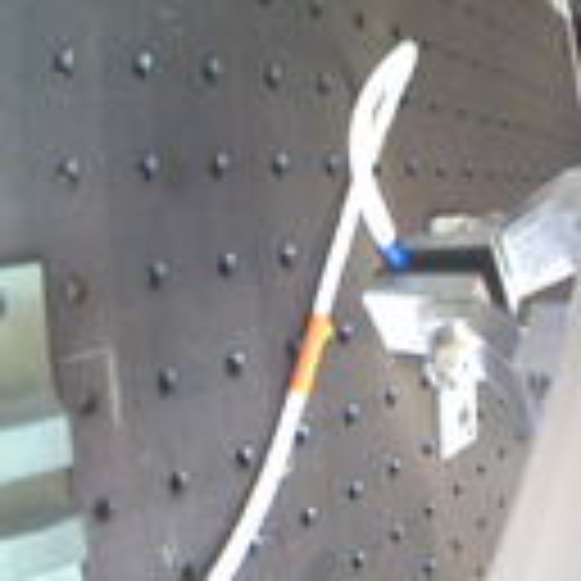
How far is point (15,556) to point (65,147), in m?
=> approx. 0.081 meters
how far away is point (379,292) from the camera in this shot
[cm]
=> approx. 13.3 centimeters
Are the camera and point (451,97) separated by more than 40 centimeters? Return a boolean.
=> false
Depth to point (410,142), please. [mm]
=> approx. 209 millimeters
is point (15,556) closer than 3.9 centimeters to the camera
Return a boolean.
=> false
